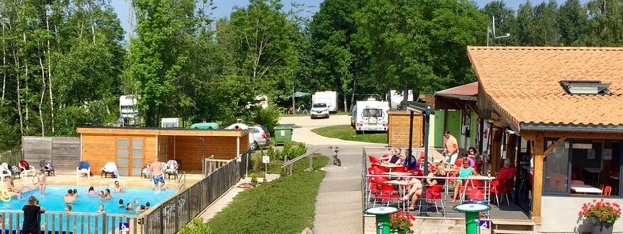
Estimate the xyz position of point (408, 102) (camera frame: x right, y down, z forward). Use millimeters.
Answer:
(2925, -431, 20554)

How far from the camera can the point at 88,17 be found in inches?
1477

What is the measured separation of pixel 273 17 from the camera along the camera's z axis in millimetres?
44023

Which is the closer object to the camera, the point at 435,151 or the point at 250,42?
the point at 435,151

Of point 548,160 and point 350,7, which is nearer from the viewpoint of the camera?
point 548,160

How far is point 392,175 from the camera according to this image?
13685 mm

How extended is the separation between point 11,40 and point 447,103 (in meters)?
23.3

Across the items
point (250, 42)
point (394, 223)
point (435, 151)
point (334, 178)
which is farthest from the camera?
point (250, 42)

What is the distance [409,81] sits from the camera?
48.7m

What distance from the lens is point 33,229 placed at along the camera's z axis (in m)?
13.0

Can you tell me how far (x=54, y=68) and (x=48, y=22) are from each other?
2808 mm

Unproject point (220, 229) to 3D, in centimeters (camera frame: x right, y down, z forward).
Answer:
(-219, 271, 1605)

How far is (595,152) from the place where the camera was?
1382 cm

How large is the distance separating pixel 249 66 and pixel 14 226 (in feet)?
90.2

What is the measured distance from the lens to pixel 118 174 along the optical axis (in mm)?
26035

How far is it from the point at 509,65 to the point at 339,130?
2813 cm

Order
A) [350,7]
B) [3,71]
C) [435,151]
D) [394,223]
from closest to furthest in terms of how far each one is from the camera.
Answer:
[394,223], [435,151], [3,71], [350,7]

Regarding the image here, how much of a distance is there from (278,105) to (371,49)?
21879 millimetres

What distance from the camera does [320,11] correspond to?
70.0m

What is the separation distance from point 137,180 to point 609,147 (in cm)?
1730

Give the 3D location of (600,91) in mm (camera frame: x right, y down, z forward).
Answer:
(6336, -579, 15270)

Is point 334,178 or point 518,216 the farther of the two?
point 334,178

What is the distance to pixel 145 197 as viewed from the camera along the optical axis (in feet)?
74.4
